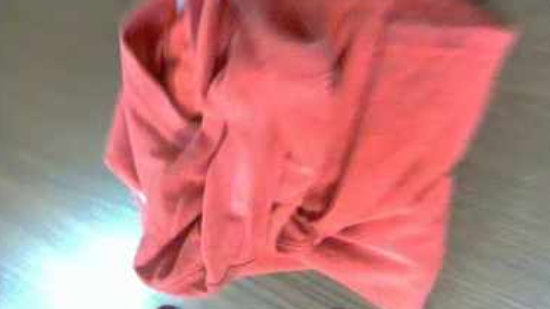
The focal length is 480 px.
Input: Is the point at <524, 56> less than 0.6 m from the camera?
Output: yes
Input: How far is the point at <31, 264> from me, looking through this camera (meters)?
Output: 0.476 m
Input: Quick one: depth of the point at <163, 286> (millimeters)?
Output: 266 mm
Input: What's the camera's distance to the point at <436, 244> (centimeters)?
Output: 26.5 cm
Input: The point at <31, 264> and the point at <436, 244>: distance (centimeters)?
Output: 40.3 cm
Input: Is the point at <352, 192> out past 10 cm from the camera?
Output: yes
